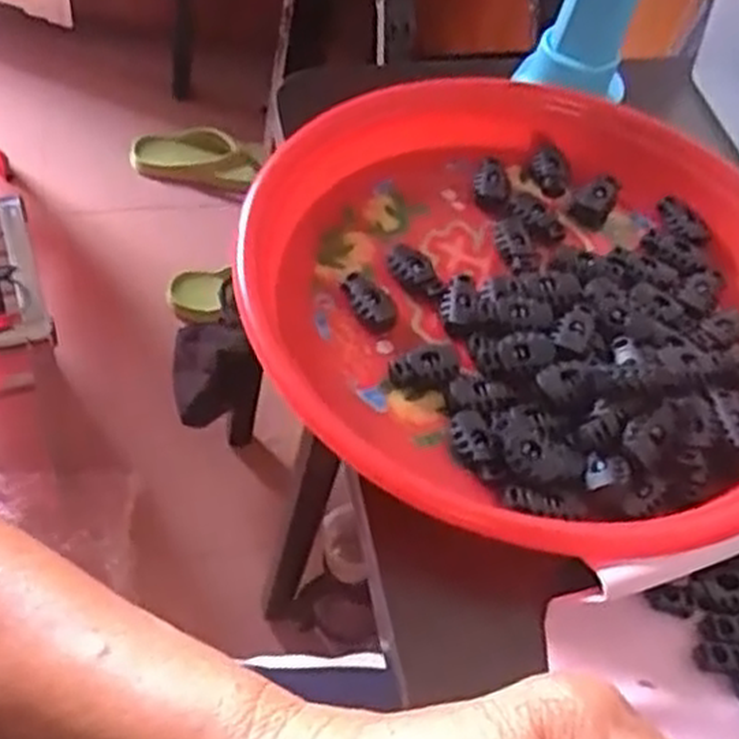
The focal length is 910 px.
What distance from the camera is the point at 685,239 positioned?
0.431 m

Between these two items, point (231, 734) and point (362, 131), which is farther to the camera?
point (362, 131)

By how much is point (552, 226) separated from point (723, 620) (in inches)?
7.09

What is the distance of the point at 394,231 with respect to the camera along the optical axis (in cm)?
41.9

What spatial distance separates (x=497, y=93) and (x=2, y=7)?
1.468 meters

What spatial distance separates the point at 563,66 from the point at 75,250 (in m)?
1.135

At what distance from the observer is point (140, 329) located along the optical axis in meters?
1.431

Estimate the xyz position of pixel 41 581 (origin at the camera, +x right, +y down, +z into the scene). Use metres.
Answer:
(-0.104, 0.067, 0.276)

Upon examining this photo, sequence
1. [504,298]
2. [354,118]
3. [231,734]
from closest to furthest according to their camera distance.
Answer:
[231,734] < [504,298] < [354,118]

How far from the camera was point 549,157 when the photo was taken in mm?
453

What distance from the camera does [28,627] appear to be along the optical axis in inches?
10.40

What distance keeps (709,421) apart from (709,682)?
0.306 ft

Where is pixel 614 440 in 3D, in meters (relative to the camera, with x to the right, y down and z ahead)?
(0.086, 0.026, 0.350)

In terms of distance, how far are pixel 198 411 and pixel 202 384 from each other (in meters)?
0.045

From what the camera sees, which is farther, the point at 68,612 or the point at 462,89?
the point at 462,89

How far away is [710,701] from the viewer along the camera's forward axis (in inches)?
12.51

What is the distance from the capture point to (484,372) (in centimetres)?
36.7

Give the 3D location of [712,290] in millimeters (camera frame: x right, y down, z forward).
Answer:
(143, -34, 419)

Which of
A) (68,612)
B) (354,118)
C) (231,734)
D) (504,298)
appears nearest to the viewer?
(231,734)

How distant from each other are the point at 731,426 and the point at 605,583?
9.0 cm

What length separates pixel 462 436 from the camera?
351 mm

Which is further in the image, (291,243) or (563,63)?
(563,63)

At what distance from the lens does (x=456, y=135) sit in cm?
45.5
